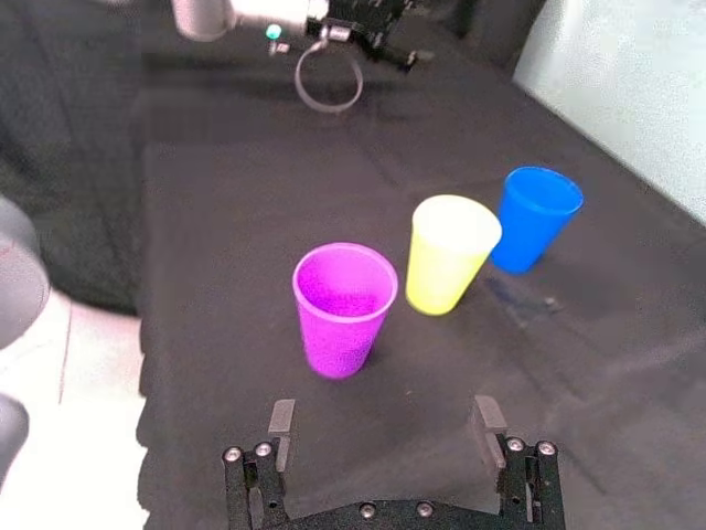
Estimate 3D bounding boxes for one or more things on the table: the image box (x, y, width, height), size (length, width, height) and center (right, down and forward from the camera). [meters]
purple cup: [292, 243, 106, 136], [0.065, 0.062, 0.086], [-0.010, 0.038, 0.295] m
yellow cup: [406, 195, 96, 121], [0.062, 0.061, 0.085], [0.072, -0.002, 0.348] m

